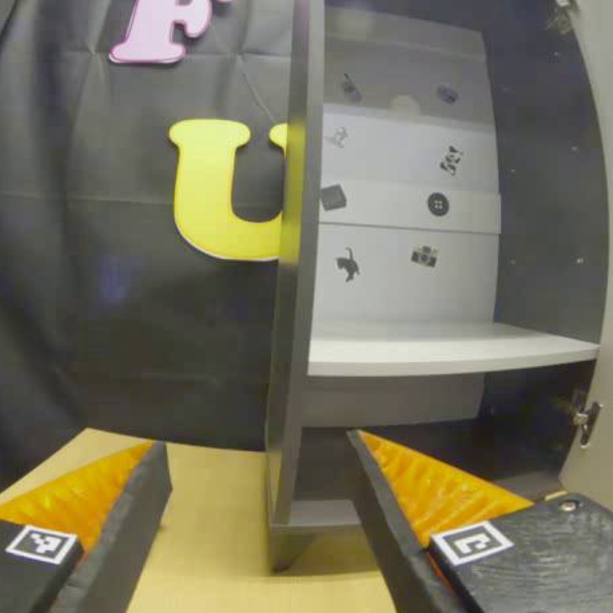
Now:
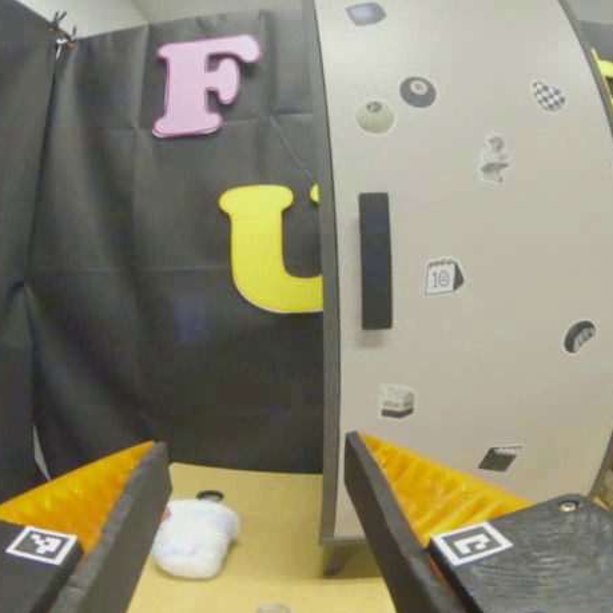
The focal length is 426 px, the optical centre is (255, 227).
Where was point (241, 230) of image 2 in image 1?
[188, 164]
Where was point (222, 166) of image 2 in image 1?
[178, 98]
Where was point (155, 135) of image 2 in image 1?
[111, 60]
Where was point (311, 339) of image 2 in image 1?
[258, 294]
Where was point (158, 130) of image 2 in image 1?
[115, 55]
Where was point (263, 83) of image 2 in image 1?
[234, 23]
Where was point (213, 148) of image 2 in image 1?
[170, 80]
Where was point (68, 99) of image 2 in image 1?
[27, 19]
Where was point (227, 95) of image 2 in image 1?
[195, 29]
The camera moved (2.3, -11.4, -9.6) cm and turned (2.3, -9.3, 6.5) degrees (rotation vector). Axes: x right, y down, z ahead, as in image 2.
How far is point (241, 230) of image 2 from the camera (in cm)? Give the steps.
Same point in image 1: (188, 164)
Lens distortion: too large to triangulate
Depth: about 98.1 cm
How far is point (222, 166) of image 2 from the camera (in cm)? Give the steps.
Same point in image 1: (178, 98)
Lens distortion: too large to triangulate
Depth: about 104.8 cm
